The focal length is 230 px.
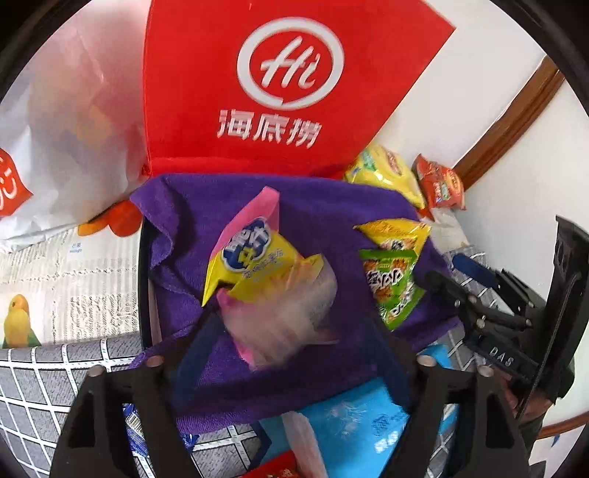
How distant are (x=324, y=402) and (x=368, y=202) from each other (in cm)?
24.8

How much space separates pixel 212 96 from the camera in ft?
0.450

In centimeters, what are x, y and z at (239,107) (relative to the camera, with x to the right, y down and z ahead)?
(-4.2, -12.2, 15.4)

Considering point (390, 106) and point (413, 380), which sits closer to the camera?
point (413, 380)

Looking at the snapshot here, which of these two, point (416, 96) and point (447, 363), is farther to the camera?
point (416, 96)

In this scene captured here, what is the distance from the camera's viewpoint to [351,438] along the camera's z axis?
10.3 cm

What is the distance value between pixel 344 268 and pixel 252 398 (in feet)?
0.519

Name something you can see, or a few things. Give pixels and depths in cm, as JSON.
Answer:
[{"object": "pink-and-yellow snack packet", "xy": [253, 265], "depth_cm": 13.7}]

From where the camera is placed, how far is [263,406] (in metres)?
0.122

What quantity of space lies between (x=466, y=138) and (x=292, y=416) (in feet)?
2.103

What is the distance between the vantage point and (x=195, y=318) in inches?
6.28

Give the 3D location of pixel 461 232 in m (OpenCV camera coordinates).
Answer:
(0.407, -0.055, 0.425)

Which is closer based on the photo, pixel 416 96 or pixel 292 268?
pixel 292 268

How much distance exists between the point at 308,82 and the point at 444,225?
0.412 meters

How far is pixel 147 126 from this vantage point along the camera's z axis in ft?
0.456

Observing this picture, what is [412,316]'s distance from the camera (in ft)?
0.762

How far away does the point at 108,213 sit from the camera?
0.178 meters

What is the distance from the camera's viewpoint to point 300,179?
0.239 metres
